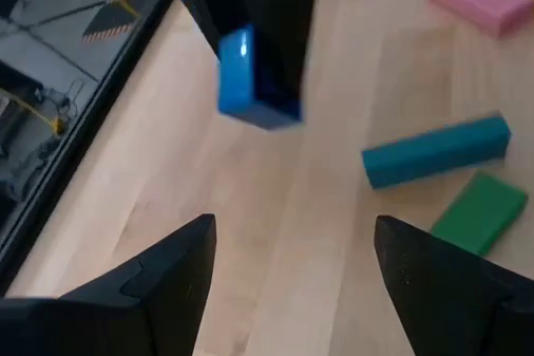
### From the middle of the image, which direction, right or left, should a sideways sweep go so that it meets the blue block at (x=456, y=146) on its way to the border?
right

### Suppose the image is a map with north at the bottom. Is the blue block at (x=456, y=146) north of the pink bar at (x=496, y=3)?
yes

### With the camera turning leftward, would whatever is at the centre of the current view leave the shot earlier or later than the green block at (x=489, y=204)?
later

